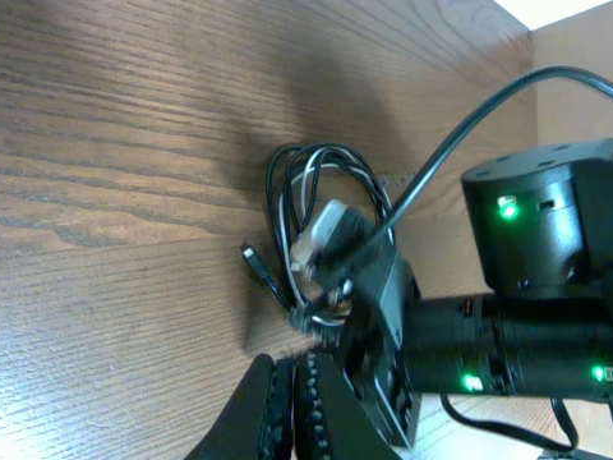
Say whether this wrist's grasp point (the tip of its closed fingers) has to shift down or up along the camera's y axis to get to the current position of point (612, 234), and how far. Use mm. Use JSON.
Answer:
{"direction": "up", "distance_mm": 32}

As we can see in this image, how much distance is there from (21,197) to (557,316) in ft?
0.92

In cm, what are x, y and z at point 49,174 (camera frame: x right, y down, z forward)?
(-14.1, -3.1, 22.3)

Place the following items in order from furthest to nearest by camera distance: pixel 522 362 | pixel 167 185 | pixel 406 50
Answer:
pixel 406 50
pixel 167 185
pixel 522 362

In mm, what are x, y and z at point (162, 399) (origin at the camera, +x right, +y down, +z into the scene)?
(-93, 109, 264)

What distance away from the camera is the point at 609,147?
0.609 feet

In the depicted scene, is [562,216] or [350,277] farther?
[350,277]

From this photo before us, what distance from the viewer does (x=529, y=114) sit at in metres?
0.80

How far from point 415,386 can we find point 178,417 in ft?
0.51

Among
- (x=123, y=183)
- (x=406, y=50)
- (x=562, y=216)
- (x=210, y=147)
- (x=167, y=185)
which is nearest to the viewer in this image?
(x=562, y=216)

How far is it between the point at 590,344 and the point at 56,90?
0.994 ft

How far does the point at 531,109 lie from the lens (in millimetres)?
807

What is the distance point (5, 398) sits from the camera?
0.672 ft

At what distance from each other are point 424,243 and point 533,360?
0.994ft

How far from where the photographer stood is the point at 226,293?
301 millimetres

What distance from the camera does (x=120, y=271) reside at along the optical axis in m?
0.25

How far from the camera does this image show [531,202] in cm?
18.5

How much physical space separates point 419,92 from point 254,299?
339 millimetres

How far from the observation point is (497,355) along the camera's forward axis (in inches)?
8.36

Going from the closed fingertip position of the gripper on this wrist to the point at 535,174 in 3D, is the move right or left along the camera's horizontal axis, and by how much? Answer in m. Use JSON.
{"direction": "right", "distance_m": 0.104}

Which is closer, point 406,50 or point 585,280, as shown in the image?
point 585,280

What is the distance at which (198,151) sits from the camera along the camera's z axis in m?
0.29

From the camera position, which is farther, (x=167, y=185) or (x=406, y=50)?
(x=406, y=50)

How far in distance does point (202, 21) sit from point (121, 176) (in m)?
0.13

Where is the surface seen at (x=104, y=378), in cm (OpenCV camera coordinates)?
(-11.9, 8.7, 23.9)

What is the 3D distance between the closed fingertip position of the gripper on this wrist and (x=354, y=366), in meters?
0.14

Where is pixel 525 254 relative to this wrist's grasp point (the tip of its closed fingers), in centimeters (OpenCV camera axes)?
(10.4, -2.2, 9.8)
